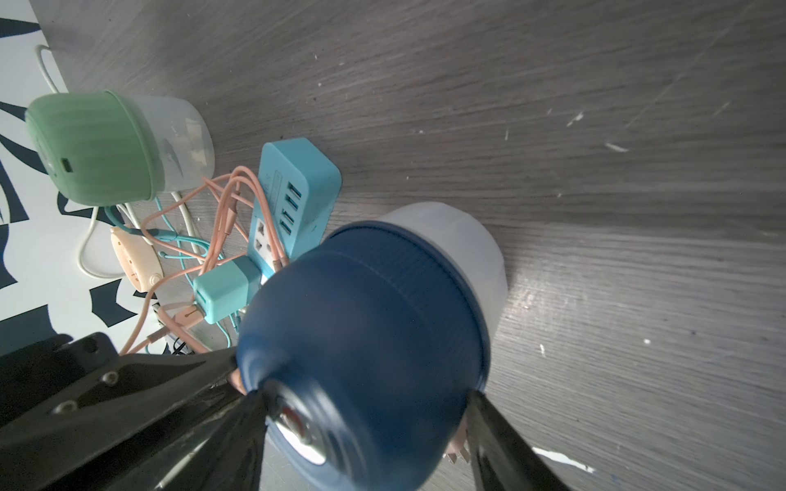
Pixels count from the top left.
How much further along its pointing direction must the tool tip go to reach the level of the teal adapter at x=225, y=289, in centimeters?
11.9 centimeters
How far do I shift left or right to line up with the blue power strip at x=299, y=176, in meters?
0.053 meters left
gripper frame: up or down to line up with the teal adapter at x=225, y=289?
down
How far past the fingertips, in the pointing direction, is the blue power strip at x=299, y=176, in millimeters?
114 millimeters
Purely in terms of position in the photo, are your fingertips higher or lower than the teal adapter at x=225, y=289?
lower
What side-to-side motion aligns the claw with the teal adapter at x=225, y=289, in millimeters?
123 millimeters left
